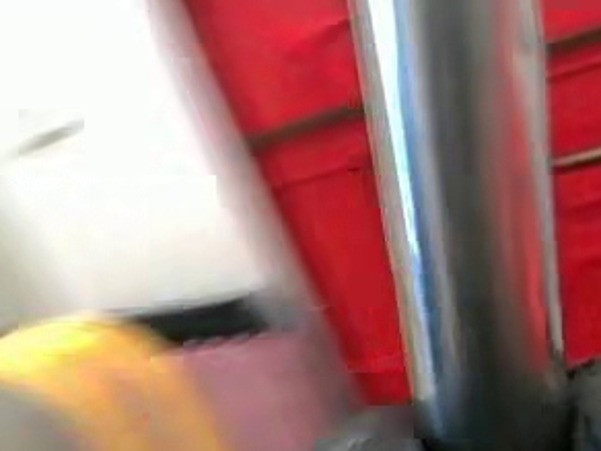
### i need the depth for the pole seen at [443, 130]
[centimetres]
7.8 centimetres

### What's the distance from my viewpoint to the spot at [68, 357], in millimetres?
999 millimetres

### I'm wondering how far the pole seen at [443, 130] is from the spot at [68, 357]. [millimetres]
975 millimetres

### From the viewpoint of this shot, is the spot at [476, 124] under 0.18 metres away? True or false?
True

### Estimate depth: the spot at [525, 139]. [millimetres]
78 millimetres

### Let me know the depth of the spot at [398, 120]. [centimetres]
8.0 centimetres

